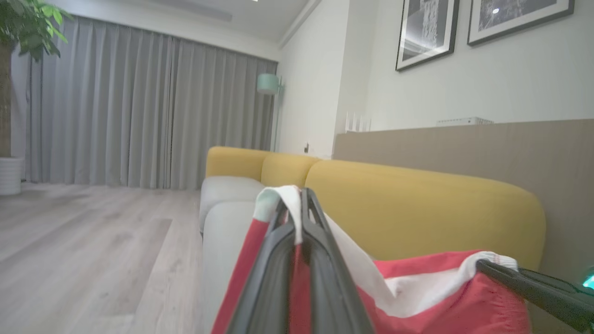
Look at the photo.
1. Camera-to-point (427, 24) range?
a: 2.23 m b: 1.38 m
b
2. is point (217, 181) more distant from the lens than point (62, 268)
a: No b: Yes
b
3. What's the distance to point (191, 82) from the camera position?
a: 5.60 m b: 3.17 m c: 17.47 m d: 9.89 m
b
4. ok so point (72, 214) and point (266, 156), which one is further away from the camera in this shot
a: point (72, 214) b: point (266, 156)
b
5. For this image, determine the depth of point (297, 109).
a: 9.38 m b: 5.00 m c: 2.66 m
c
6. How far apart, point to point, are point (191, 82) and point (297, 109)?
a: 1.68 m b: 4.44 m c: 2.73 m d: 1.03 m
a
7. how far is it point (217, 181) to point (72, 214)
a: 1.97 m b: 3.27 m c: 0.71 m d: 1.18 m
d
